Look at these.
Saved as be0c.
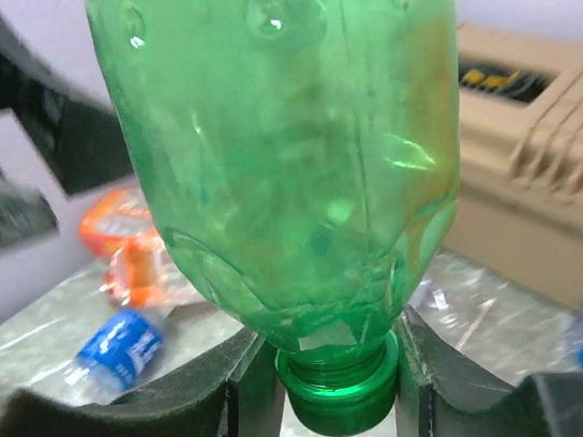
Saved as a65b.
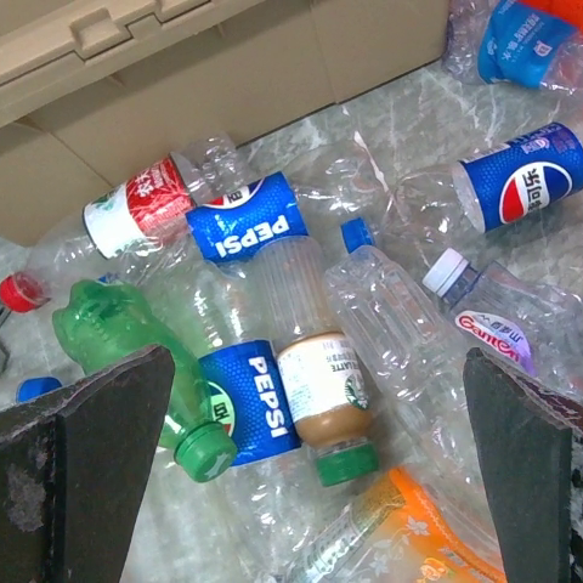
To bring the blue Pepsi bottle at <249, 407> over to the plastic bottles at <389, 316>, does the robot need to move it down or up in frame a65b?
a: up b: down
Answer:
a
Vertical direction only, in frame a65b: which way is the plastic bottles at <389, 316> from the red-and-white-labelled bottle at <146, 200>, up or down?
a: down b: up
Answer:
a
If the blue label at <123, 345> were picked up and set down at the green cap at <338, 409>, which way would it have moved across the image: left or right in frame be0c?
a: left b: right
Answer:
b
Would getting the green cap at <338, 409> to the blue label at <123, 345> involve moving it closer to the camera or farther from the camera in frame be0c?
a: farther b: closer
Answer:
a
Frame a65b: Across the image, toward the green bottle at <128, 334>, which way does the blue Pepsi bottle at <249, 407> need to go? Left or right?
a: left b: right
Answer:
a
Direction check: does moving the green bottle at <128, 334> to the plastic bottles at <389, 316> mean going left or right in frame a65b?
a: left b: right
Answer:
b
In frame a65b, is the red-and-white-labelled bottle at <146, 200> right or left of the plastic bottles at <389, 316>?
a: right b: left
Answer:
b
